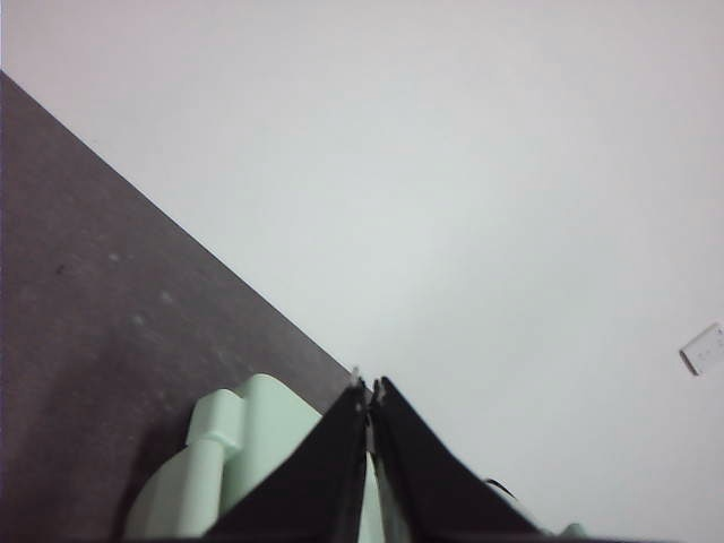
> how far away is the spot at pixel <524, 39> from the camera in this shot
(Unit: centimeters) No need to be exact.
Roughly 69 centimeters
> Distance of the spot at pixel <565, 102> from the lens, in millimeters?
Roughly 738 millimeters
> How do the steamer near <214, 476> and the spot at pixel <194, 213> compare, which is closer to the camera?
The steamer near <214, 476>
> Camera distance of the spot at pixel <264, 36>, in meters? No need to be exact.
Roughly 0.63 meters
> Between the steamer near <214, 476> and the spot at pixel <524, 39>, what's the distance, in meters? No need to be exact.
Roughly 0.66 meters
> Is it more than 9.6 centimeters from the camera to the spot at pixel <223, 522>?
No
